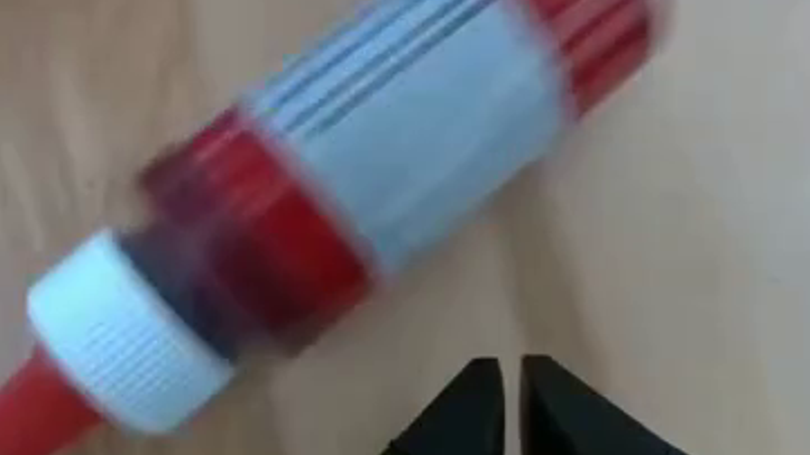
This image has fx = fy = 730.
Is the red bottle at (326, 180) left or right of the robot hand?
left

